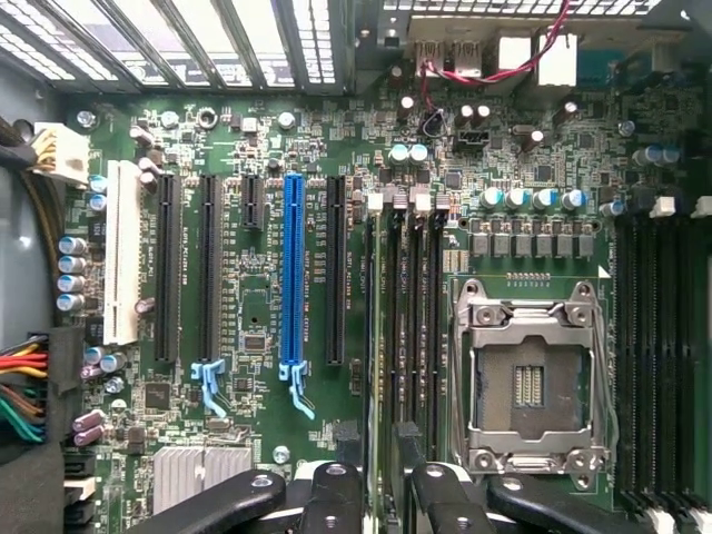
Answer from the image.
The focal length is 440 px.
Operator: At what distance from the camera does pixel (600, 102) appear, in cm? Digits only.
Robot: 22
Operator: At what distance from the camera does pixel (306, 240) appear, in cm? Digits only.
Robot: 22
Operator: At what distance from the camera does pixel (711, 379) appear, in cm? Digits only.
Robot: 22
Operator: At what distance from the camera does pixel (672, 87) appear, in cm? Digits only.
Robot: 22
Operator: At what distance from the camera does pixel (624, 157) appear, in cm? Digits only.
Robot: 22
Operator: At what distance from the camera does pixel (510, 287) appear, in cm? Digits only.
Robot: 22
